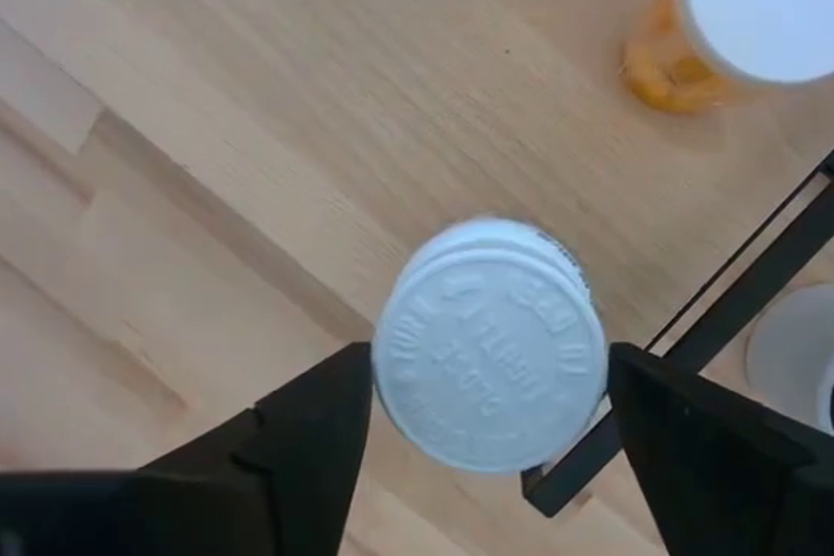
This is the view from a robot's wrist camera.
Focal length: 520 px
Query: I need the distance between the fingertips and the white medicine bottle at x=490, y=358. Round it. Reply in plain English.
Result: Straight-line range from the fingertips to the white medicine bottle at x=490, y=358: 0.01 m.
